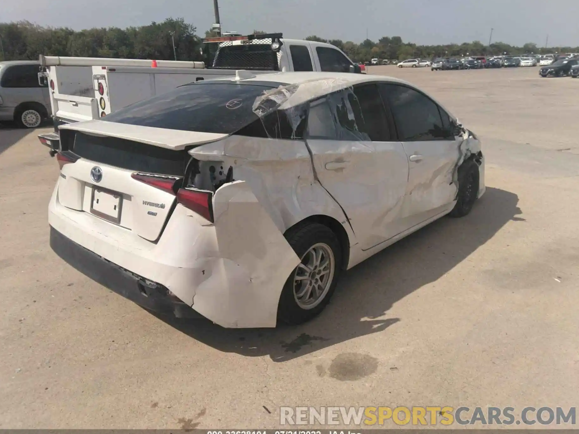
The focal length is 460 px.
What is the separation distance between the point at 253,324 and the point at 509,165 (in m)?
6.89

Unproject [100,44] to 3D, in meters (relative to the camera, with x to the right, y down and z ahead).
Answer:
(-15.56, -14.18, 37.80)

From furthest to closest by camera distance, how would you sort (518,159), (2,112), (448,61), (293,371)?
(448,61)
(2,112)
(518,159)
(293,371)

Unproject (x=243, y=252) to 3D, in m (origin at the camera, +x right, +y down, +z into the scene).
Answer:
(-0.27, 0.21, 2.74)

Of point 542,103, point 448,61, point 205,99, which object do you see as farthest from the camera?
point 448,61

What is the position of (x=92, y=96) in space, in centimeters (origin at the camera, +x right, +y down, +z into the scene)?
(-385, -235, 896)

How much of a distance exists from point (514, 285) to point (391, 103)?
6.31 ft

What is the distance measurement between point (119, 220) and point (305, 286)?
1337 millimetres

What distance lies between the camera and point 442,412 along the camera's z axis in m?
2.59

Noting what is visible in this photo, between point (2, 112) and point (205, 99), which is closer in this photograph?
point (205, 99)

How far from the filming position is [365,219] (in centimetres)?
369

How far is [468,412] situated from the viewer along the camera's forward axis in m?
2.59

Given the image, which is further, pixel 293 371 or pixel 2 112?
pixel 2 112

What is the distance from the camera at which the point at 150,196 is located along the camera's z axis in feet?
9.05

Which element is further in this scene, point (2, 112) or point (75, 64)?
point (2, 112)

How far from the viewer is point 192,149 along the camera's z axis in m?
2.64

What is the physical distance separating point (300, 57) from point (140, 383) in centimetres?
731

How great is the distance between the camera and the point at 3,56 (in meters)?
32.7

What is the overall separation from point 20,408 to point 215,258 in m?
1.37

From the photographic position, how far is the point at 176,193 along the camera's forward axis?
2.66 metres

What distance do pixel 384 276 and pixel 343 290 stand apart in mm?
476

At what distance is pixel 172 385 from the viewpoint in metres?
2.77

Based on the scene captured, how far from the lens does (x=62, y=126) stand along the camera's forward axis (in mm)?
3436
